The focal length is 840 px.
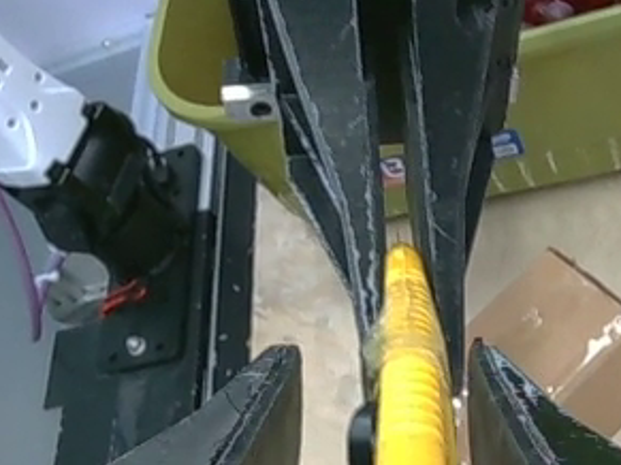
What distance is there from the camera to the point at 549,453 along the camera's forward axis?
0.297 feet

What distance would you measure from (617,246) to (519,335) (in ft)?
0.503

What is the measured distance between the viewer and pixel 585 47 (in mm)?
412

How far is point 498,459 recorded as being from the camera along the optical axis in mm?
102

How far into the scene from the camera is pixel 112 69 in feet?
2.746

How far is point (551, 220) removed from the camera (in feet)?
1.780

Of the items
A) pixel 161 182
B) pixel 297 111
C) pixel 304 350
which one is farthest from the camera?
pixel 161 182

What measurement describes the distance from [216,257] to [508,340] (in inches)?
12.12

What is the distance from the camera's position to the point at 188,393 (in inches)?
23.13

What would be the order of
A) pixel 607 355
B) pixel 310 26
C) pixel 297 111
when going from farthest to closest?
pixel 607 355
pixel 297 111
pixel 310 26

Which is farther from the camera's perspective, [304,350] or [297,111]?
[304,350]

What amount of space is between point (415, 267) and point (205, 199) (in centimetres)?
52.4

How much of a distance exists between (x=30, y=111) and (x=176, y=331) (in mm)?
181

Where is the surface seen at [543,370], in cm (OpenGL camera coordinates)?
(10.8, -6.4, -38.2)

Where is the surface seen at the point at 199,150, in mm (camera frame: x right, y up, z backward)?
(-92, 69, -720)

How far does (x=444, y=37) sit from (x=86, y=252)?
47.8 cm

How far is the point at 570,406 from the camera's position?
386 mm

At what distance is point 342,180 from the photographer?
0.174 meters

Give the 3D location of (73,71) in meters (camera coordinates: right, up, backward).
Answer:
(-0.234, 0.160, -0.864)

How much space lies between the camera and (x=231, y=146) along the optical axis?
521mm

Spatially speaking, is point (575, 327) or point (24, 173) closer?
point (575, 327)

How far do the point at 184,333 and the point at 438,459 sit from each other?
0.532m

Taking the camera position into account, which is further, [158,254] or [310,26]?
[158,254]
